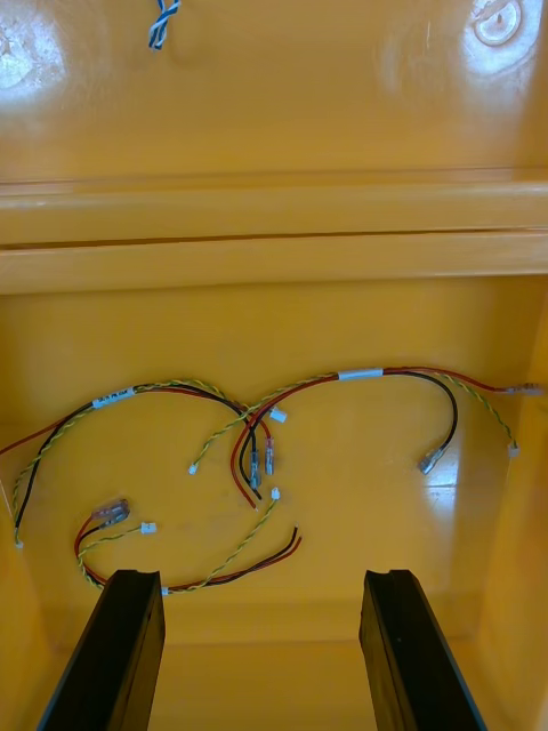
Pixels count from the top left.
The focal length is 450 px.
Depth ordering question: the spot at pixel <386, 130> in front of the spot at pixel <484, 708> relative to the camera? -> yes
Tell me whether the spot at pixel <83, 201> is closer to the camera than the spot at pixel <251, 501>. -> yes
Please report the distance between the lens and the spot at pixel <49, 304>. I need it in centimetres. A rough figure will do. -> The scene depth at the spot at pixel <49, 304> is 22 centimeters.
What's the range from the camera to the spot at pixel <336, 369>? I need it in centimetres. A rough figure will do. -> From where the picture was taken, the spot at pixel <336, 369> is about 24 centimeters away.
how far away is the spot at pixel <453, 346> from the camera in this shot
I need it in centimetres. A rough figure will do. -> The estimated depth of the spot at pixel <453, 346> from the camera is 23 centimeters.
Not the pixel distance, the real one: how far is the spot at pixel <251, 501> from the spot at pixel <83, 201>? I need it in centimetres. A rough figure will do. -> The real-world distance between the spot at pixel <251, 501> and the spot at pixel <83, 201> is approximately 19 centimeters.
How far is the spot at pixel <484, 708> from the spot at pixel <386, 130>? I need it in centimetres. A rough figure will do. -> The spot at pixel <484, 708> and the spot at pixel <386, 130> sit about 34 centimeters from each other.
